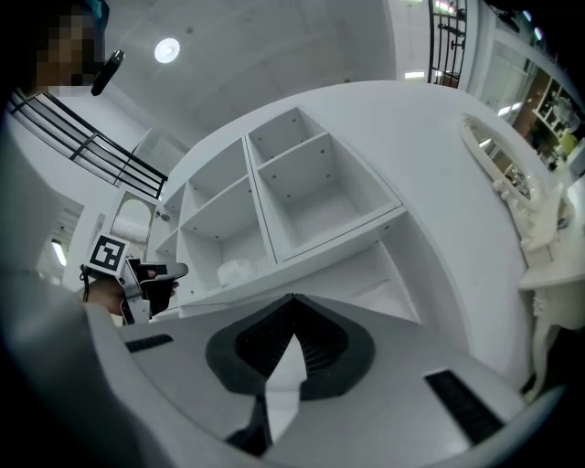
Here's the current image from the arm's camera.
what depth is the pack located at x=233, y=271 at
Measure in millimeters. 321
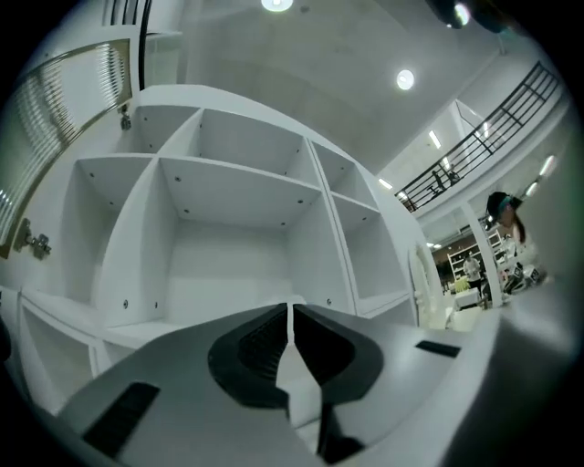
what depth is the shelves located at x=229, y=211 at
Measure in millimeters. 395
